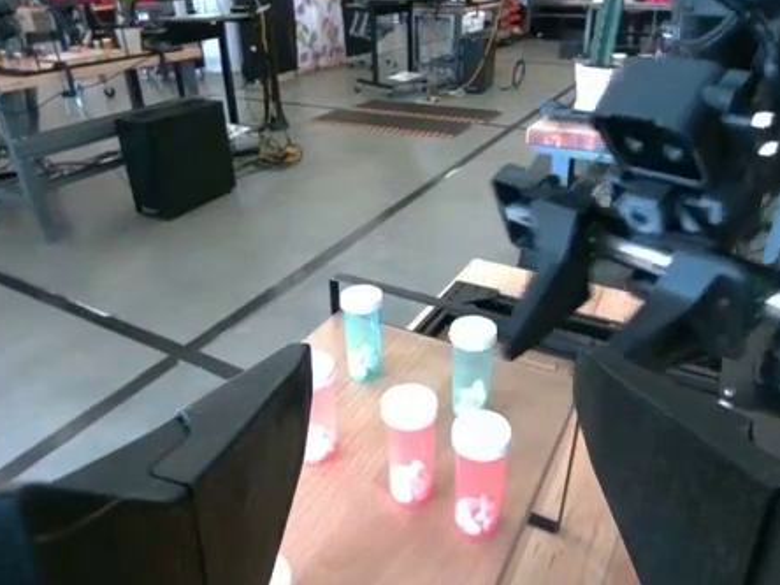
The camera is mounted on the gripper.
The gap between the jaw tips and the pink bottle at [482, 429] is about 159 millimeters.
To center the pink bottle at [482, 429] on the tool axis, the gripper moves 26 millimeters right and 98 millimeters down.
